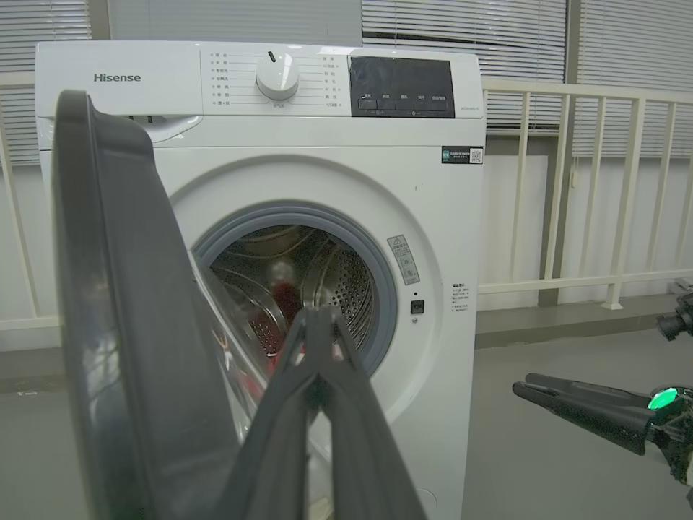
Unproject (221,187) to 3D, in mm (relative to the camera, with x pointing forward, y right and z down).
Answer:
(438, -158, -92)

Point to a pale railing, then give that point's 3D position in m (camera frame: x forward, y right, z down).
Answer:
(617,188), at (1.398, 1.057, -0.281)

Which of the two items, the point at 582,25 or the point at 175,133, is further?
the point at 582,25

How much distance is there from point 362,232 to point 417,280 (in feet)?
0.36

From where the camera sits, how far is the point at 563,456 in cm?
83.1

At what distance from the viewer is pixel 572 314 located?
1.47 m

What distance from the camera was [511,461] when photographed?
0.82m

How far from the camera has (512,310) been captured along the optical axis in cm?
155.4

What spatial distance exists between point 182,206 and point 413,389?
42.3 centimetres

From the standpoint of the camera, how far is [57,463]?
751 millimetres

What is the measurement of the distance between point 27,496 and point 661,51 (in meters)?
2.33

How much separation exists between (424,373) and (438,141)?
1.114 ft

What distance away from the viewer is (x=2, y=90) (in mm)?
803

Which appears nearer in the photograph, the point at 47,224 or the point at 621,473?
the point at 621,473

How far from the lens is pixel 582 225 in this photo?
143.4 cm

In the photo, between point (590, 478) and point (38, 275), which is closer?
point (590, 478)

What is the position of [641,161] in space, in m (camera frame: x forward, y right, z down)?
(1.370, 1.135, -0.380)

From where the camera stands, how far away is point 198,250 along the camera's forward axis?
0.45 m
